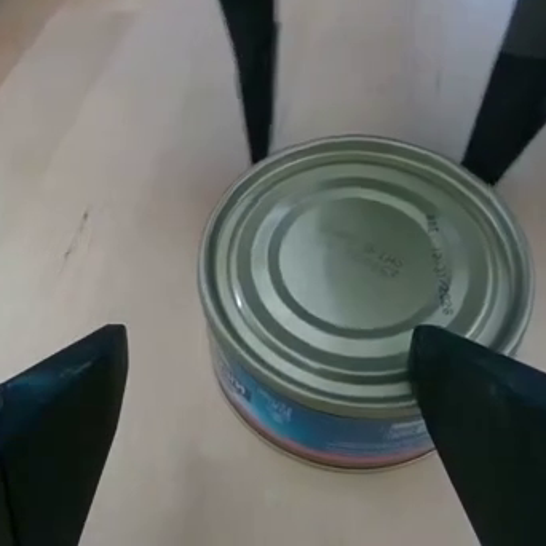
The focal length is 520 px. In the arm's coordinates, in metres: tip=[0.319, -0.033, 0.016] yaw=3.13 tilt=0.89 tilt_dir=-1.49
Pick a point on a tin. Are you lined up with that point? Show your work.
Tin: pixel (367, 291)
Spot straight below the gripper: (259, 356)
Offset right in the picture: about 0.024 m
Offset up in the picture: about 0.014 m
Picture right, in the arm's axes = (cos(yaw), sin(yaw)) = (cos(3.13), sin(3.13)) = (-1.000, 0.012)
Picture up, in the arm's axes = (-sin(yaw), cos(yaw)) = (-0.012, -1.000)
Move = offset right * picture right + offset up * picture up = 0.024 * (-1.000, 0.012) + 0.014 * (-0.012, -1.000) = (-0.024, -0.014) m
Goal = tip + move = (0.319, -0.033) + (-0.024, -0.014) = (0.295, -0.047) m
Length of the move = sqrt((-0.024)^2 + (-0.014)^2) = 0.028 m
Lined up (within 0.02 m)? 0.028 >= 0.02, so no
